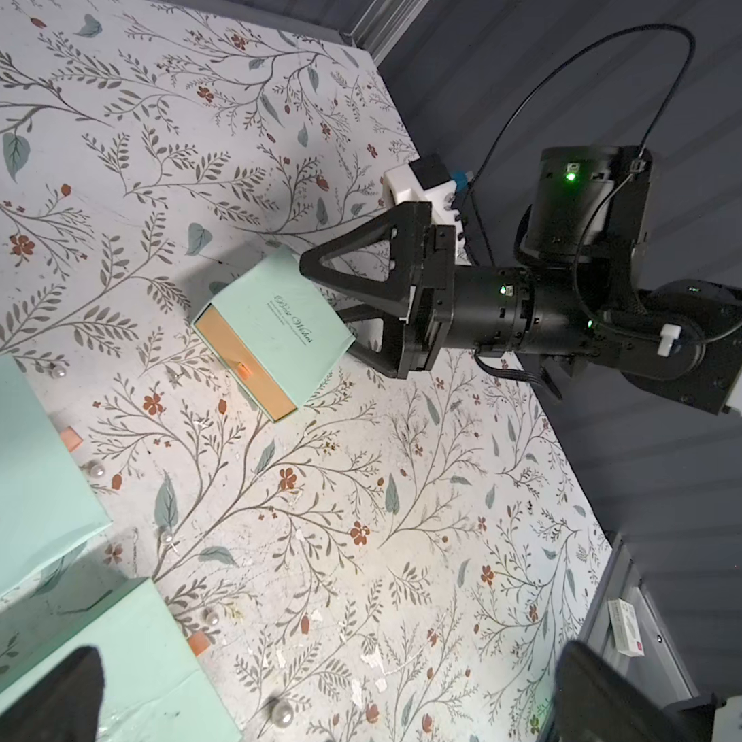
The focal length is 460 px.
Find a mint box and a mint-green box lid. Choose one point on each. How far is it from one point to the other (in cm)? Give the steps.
Mint box: pixel (269, 327), depth ≈ 32.1 cm
Mint-green box lid: pixel (165, 738), depth ≈ 21.3 cm
Difference in the image plane ≈ 20.0 cm
Depth difference = 32.1 - 21.3 = 10.8 cm
Straight-line distance = √(difference in the image plane² + depth difference²) = √(20.0² + 10.8²) = 22.7 cm
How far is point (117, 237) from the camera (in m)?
0.310
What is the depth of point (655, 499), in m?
0.602
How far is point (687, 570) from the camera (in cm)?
60.7
